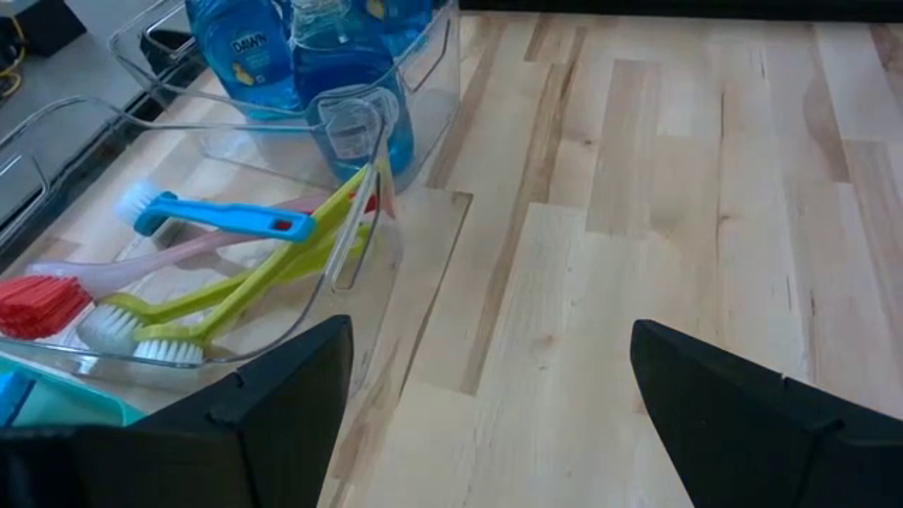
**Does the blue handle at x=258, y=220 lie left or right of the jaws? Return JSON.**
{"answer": "left"}

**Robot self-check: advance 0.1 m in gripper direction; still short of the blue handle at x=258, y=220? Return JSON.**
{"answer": true}

